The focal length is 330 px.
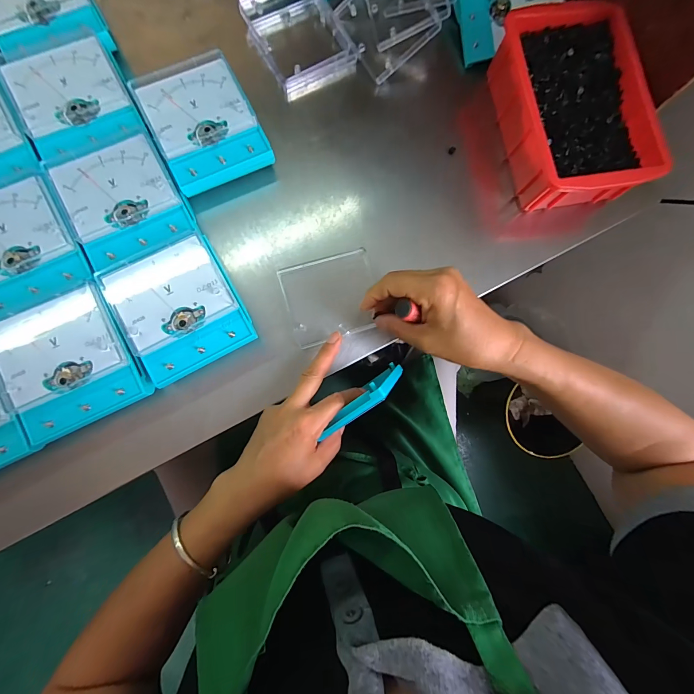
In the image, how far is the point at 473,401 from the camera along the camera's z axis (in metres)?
1.120

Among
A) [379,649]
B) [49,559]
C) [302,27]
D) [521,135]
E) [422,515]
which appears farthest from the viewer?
[49,559]

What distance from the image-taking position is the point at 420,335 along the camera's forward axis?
0.896 feet

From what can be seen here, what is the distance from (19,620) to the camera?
0.951 meters

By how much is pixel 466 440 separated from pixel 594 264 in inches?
25.57

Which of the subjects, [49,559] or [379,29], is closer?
[379,29]

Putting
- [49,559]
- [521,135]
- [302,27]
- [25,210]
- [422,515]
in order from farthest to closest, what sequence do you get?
[49,559], [302,27], [521,135], [25,210], [422,515]

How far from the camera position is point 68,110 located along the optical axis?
0.311 metres

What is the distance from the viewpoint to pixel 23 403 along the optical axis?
278 mm

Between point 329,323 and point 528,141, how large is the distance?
0.934 ft

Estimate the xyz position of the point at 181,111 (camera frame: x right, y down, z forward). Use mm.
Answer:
(-162, -230, 319)

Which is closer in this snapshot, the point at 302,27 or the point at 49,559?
the point at 302,27

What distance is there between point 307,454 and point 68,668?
9.11 inches

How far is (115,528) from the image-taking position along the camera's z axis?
1.086 m

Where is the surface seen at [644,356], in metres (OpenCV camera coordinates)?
(0.629, 0.021, 0.691)

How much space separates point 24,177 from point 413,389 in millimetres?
569

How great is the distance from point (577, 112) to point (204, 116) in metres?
0.394

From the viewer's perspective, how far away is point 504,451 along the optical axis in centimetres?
105.8

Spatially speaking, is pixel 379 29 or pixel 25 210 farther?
pixel 379 29

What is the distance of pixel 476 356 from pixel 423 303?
59 millimetres

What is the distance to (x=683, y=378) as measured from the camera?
2.170 ft

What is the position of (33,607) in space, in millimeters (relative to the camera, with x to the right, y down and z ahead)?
(-925, 767, 962)

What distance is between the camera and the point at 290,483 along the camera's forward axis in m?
0.278
